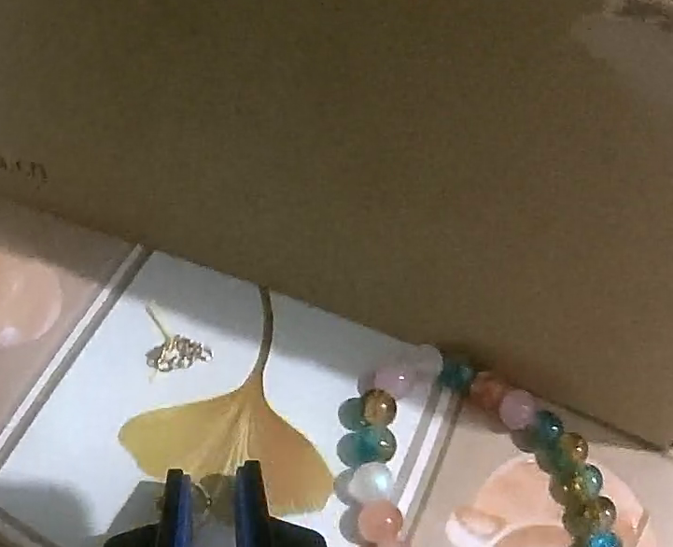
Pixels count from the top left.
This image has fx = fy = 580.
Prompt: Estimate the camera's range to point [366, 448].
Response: 5.2 inches

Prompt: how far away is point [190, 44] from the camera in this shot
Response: 4.0 inches

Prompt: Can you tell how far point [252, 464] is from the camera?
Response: 4.5 inches

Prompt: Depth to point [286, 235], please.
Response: 5.5 inches

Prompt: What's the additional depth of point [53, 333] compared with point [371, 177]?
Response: 1.2 inches

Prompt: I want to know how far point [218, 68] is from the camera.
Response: 4.1 inches

